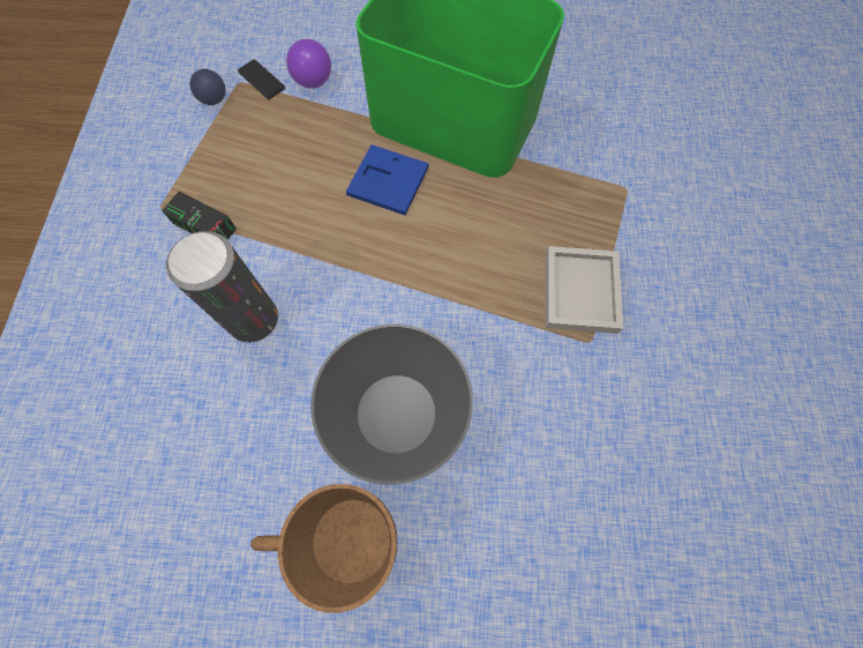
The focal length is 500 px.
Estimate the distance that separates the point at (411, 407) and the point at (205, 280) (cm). 21.5 centimetres
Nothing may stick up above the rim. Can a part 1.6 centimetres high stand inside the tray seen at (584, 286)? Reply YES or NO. NO
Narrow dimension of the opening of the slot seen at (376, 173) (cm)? 1.5 centimetres
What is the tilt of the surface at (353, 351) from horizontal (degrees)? 69 deg
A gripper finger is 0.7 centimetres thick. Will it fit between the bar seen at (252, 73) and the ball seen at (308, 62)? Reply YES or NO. YES
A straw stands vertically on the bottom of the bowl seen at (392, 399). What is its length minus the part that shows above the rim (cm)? 6.2 centimetres
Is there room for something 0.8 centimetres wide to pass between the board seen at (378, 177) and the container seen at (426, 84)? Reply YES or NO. YES
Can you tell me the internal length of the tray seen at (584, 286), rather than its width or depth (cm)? 7.4 centimetres
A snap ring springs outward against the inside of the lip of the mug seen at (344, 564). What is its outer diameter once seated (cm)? 8.1 centimetres
